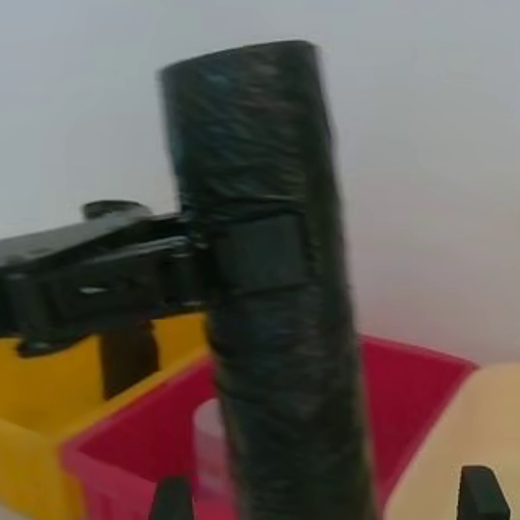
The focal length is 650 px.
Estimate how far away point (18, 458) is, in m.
0.38
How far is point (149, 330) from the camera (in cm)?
52.0
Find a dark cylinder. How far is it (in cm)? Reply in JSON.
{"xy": [246, 113], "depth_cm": 15.5}
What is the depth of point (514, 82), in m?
0.45
